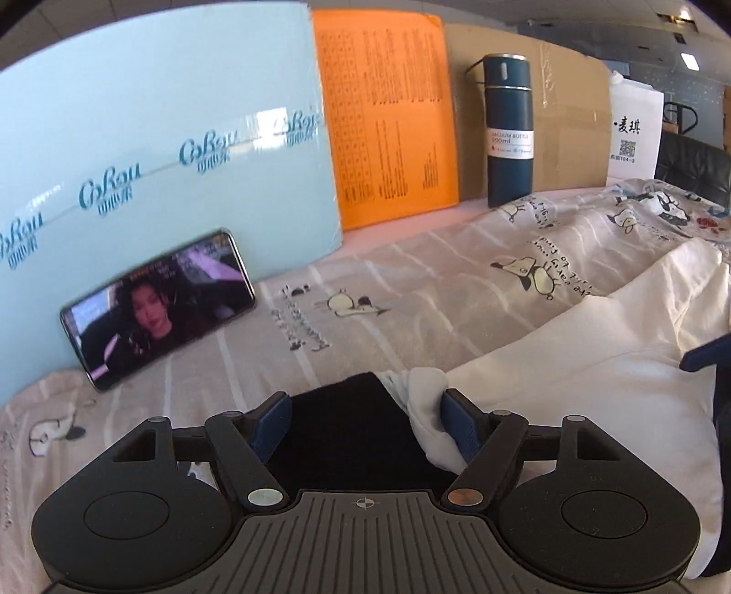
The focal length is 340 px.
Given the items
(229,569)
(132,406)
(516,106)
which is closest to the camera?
(229,569)

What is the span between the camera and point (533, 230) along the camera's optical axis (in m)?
0.351

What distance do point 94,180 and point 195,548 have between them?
0.252 m

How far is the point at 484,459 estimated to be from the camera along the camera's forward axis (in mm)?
74

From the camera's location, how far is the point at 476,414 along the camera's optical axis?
0.348 feet

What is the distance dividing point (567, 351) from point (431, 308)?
0.298 ft

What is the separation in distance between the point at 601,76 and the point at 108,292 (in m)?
0.816

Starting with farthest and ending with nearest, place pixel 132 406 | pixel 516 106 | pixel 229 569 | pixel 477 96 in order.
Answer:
pixel 477 96, pixel 516 106, pixel 132 406, pixel 229 569

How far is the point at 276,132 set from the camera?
262mm

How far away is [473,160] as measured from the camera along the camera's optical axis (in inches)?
17.27

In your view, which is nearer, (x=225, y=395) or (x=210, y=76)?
(x=225, y=395)

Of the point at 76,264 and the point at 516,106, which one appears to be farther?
the point at 516,106

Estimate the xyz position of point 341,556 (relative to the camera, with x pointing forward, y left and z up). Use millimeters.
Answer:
(45, 4, -39)

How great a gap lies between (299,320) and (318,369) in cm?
6.5

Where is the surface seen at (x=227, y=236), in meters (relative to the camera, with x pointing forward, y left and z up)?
(0.260, 0.115, 0.064)

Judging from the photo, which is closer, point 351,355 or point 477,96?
point 351,355

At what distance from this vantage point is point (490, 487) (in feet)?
0.205

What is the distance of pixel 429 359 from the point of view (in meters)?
0.191

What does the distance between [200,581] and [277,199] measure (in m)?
0.296

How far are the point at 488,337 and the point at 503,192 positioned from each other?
0.294 m

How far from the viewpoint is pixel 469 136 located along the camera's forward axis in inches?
16.47

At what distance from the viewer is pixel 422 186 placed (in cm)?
42.2

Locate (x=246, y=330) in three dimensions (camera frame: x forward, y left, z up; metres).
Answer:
(0.243, 0.089, -0.012)
